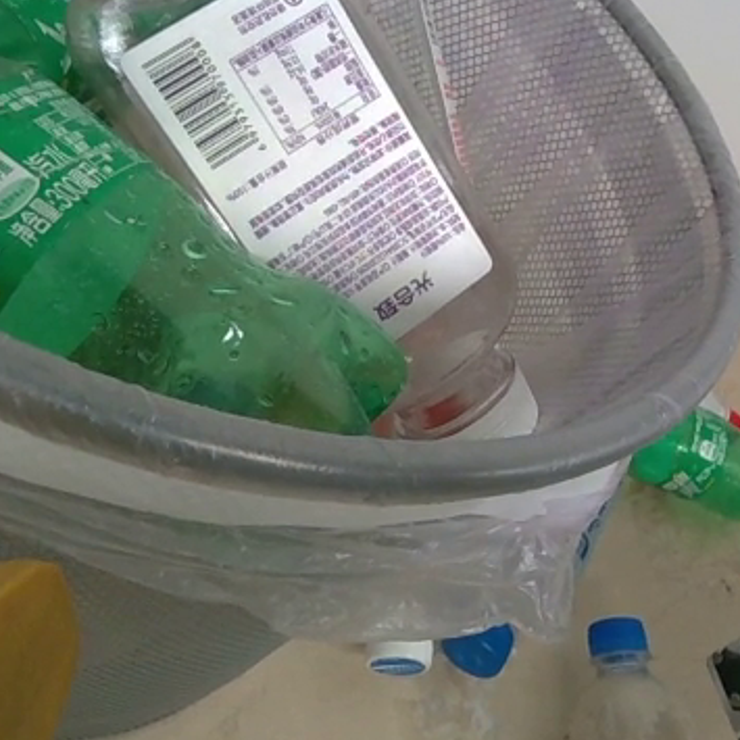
Q: Using top-left origin pixel coordinates, which of the green label at (55,247) or the blue-capped bottle at (618,674) has the minimum vertical coordinate?
A. the blue-capped bottle
B. the green label
A: B. the green label
Q: Is the white printed label at (305,142)'s pixel column index in the image lower than the green label at (55,247)'s?
A. yes
B. no
A: B. no
Q: In a right-to-left scan of the image, is the green label at (55,247) met after or before the midpoint?
A. before
B. after
A: B. after
Q: If you packed items into a bag while scanning the picture left to right, would the blue-capped bottle at (618,674) go in after the white printed label at (305,142)?
A. yes
B. no
A: A. yes
Q: Suppose scene points in front of the lens get negative z values. Which object's z is the minimum of the two, the blue-capped bottle at (618,674) or the white printed label at (305,142)?
A. the white printed label
B. the blue-capped bottle
A: B. the blue-capped bottle
Q: The blue-capped bottle at (618,674) lands on which side, left or right, if the image is flipped top-to-bottom?
A. left
B. right
A: B. right
